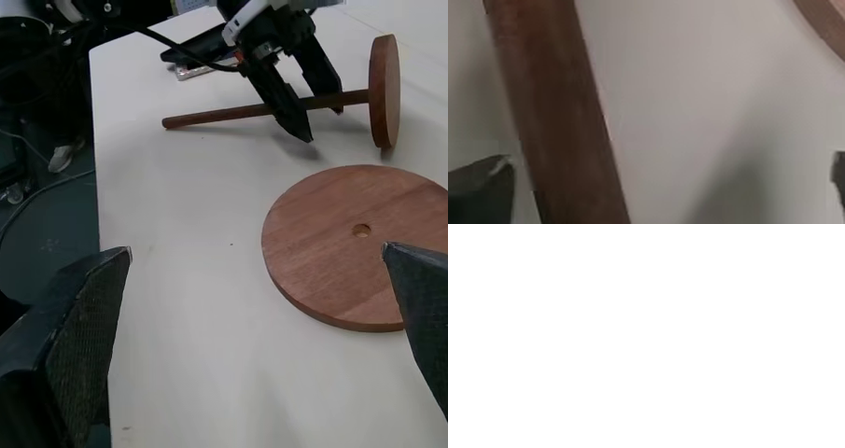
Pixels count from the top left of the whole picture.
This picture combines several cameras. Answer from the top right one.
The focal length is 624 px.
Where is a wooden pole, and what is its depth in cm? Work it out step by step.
Location: (571, 212)
Opposite edges: (537, 205), (620, 184)
Span in pixels = sqrt((620 - 537)**2 + (205 - 184)**2) = 86 px
Real span ~ 1.2 cm
Distance = focal length * real span / span in pixels = 624 * 1.2 / 86 = 8.7 cm
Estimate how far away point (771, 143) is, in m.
0.131
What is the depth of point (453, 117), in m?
0.126
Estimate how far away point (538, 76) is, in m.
0.086
